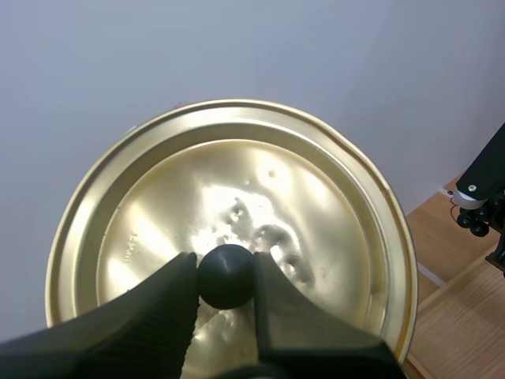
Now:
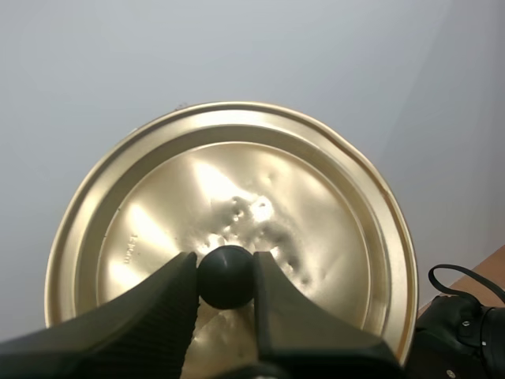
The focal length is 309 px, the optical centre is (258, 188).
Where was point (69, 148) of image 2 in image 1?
out of view
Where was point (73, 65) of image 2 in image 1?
out of view
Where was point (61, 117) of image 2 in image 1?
out of view
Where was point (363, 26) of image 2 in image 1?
out of view
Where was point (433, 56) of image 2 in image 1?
out of view
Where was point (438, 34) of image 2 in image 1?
out of view
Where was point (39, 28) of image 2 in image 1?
out of view
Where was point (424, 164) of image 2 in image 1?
[423, 59]
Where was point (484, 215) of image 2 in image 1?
[469, 126]
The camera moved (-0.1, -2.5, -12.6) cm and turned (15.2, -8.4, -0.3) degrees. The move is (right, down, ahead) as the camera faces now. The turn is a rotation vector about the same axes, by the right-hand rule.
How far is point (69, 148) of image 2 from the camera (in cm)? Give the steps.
Match in image 1: out of view, so can't triangulate
Depth by eye ≈ 36.1 cm
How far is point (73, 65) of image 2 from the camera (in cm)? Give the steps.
Match in image 1: out of view, so can't triangulate
Depth by eye ≈ 34.2 cm
